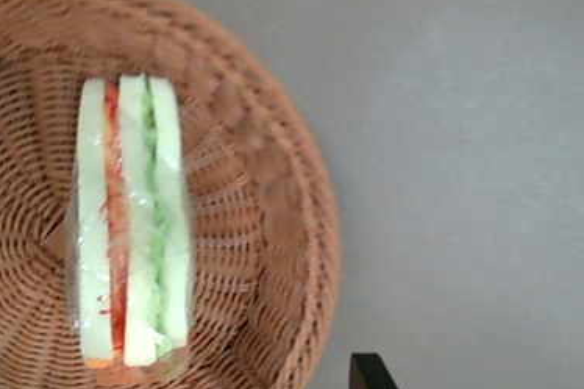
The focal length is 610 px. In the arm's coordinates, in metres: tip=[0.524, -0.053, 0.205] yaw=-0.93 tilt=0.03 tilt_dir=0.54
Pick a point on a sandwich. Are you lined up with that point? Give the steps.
Sandwich: pixel (131, 224)
Where the gripper would land: (227, 211)
Gap right in the picture ≈ -0.040 m
Gap up in the picture ≈ 0.012 m, ignoring height (the point only appears below the landing spot because of the viewpoint)
Picture right, in the arm's axes = (cos(yaw), sin(yaw)) = (cos(-0.93), sin(-0.93)) = (0.598, -0.802)
Picture up, in the arm's axes = (-sin(yaw), cos(yaw)) = (0.802, 0.598)
Move = gap right × picture right + gap up × picture up = -0.040 × (0.598, -0.802) + 0.012 × (0.802, 0.598) = (-0.014, 0.039) m
Target = tip + move = (0.524, -0.053) + (-0.014, 0.039) = (0.510, -0.014) m
Length of the move = √((-0.014)² + 0.039²) = 0.041 m
Lined up (within 0.02 m)? 0.041 ≥ 0.02, so no
